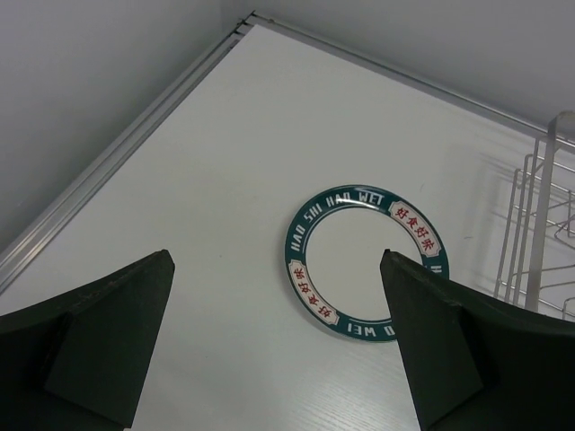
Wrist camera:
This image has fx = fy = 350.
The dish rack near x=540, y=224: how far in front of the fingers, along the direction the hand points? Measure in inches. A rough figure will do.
~5 inches
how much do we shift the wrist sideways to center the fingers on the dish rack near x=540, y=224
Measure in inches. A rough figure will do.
right: 9 inches
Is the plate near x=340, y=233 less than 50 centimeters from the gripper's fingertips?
yes
